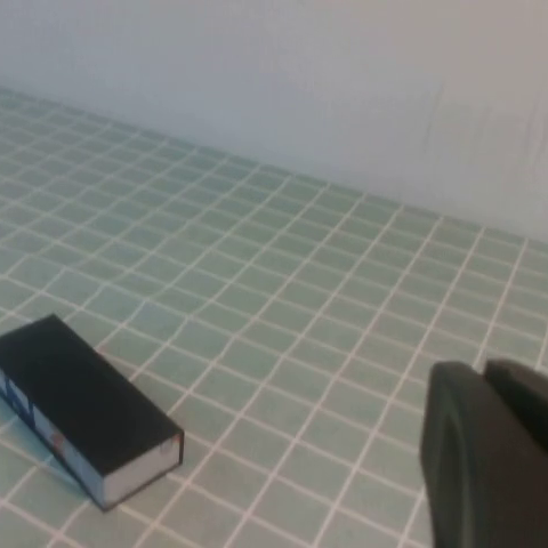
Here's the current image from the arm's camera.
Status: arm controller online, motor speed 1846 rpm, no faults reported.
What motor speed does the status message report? The reported motor speed is 1846 rpm.
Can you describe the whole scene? A dark rectangular box with lighter sides lies at the left on a pale green surface covered in a grid of light lines. A plain, pale wall rises behind it. Part of a dark gripper shows at the lower right edge.
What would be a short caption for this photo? Dark box on a grid surface
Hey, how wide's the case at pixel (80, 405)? 0.07 m
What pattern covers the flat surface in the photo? It has a grid of light lines that divides it into squares.
